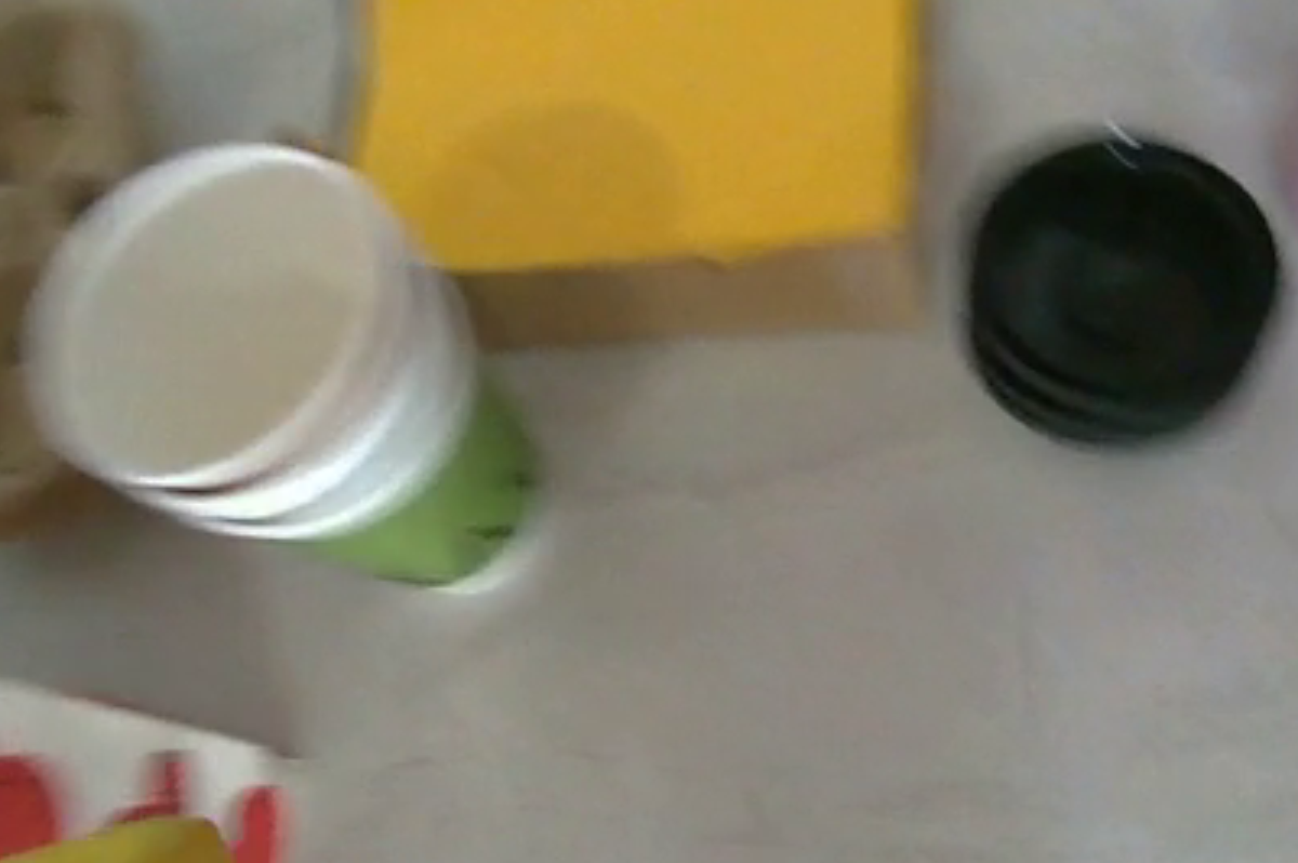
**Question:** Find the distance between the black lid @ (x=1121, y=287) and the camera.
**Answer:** 36.9 centimeters

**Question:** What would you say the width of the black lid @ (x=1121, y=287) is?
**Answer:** 8.6 centimeters

